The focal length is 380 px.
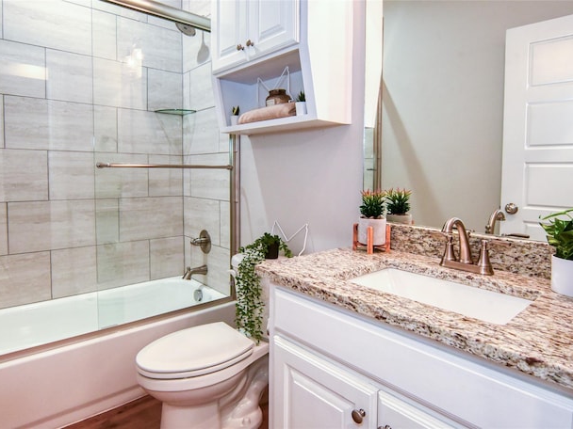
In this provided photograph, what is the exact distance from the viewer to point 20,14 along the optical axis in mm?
2122

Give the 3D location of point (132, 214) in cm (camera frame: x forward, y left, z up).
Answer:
(240, 97, 0)

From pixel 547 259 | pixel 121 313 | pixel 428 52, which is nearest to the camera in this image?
pixel 547 259

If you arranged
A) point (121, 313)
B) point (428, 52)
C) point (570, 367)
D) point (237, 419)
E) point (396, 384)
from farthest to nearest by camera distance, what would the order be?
point (121, 313) > point (237, 419) > point (428, 52) > point (396, 384) > point (570, 367)

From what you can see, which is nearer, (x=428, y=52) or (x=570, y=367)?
(x=570, y=367)

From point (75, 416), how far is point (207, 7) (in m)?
2.50

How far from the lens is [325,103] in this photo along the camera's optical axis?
1.53 metres

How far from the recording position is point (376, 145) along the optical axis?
1568mm

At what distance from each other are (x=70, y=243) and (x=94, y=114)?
812 millimetres

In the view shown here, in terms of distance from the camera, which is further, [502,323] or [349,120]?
[349,120]

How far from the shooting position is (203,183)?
101 inches

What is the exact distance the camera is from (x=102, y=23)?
221 cm

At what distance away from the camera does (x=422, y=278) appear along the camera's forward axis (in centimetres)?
125

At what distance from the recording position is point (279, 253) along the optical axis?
6.29ft

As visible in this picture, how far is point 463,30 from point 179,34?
6.03 ft

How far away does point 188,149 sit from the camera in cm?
264

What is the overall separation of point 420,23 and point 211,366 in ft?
4.98

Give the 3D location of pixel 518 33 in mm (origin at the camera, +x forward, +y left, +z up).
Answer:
(1172, -706, 552)

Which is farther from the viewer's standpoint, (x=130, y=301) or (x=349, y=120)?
(x=130, y=301)

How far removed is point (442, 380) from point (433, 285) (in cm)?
45

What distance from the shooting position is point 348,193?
1.68m

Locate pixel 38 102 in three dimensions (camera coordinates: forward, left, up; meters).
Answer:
(2.21, 1.45, 0.66)

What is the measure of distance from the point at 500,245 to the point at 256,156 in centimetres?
136
